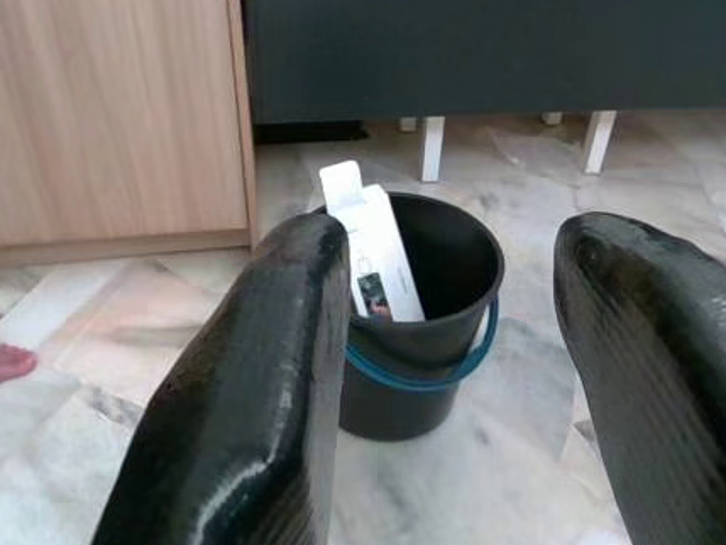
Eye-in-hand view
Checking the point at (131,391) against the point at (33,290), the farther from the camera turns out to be the point at (33,290).
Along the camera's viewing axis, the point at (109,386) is 108.2 centimetres out.
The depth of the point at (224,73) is 106.9 centimetres.
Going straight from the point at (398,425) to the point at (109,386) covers 46.1 centimetres.
